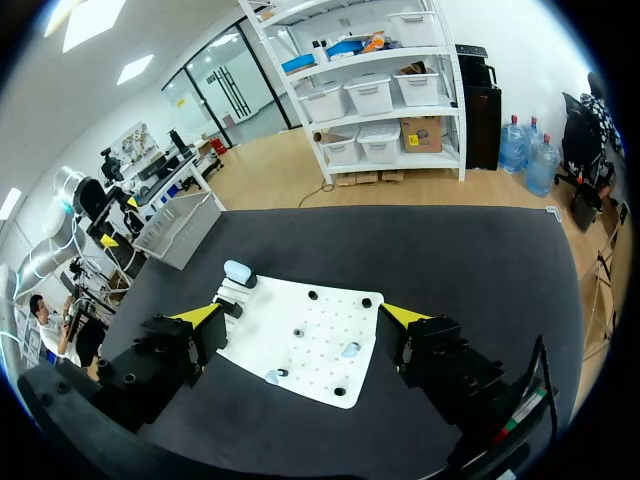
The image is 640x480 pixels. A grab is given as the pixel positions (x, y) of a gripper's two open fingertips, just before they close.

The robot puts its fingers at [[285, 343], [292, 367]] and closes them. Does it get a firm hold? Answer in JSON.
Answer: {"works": false, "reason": "misses"}

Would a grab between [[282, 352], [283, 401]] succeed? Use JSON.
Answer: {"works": true}

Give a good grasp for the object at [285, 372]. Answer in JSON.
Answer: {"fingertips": [[263, 378], [297, 375]]}

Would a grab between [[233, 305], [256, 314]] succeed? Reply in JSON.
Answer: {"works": true}

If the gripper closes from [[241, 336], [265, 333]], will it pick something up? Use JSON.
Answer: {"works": false, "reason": "misses"}

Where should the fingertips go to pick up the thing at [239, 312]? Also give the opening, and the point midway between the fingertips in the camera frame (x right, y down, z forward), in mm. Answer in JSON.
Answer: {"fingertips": [[232, 326], [251, 303]], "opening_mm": 52, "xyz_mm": [-106, 132, 312]}

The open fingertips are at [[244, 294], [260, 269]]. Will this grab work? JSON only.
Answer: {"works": true}

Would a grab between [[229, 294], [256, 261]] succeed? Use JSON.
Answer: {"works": true}

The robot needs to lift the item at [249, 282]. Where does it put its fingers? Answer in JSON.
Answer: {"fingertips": [[227, 292], [259, 263]]}

